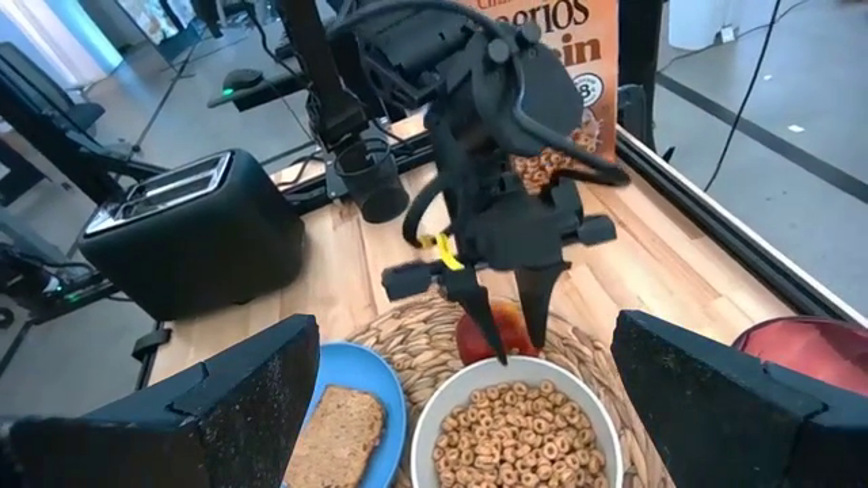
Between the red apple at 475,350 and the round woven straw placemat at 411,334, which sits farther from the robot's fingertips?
The round woven straw placemat.
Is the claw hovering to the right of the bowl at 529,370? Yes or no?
No.
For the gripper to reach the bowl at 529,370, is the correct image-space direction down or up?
Down.
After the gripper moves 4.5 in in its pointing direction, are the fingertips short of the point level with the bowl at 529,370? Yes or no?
Yes.
